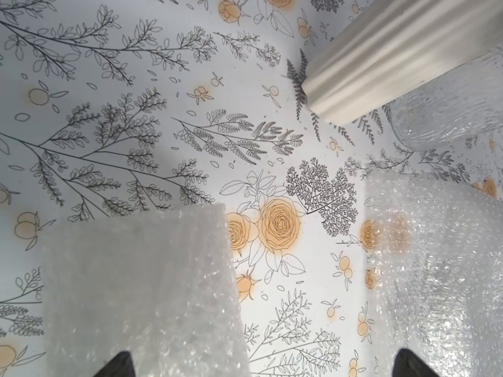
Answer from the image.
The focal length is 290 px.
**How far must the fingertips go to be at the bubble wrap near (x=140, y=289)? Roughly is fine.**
About 5 cm

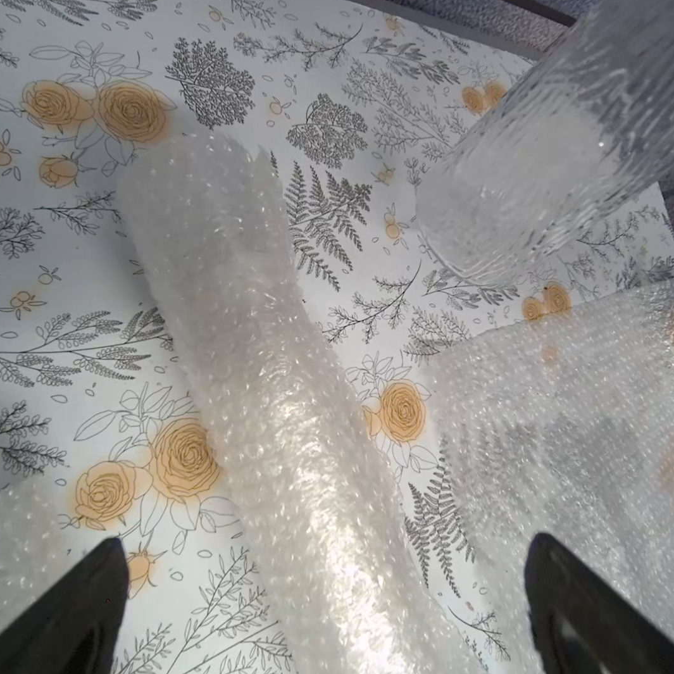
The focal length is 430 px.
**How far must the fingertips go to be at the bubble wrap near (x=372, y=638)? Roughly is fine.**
About 13 cm

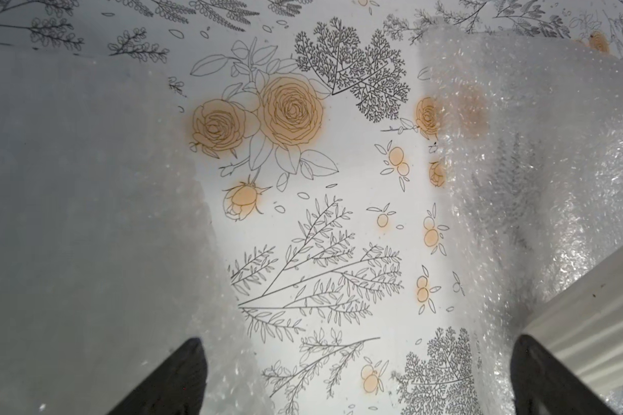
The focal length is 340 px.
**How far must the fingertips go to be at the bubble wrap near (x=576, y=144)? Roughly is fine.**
About 30 cm

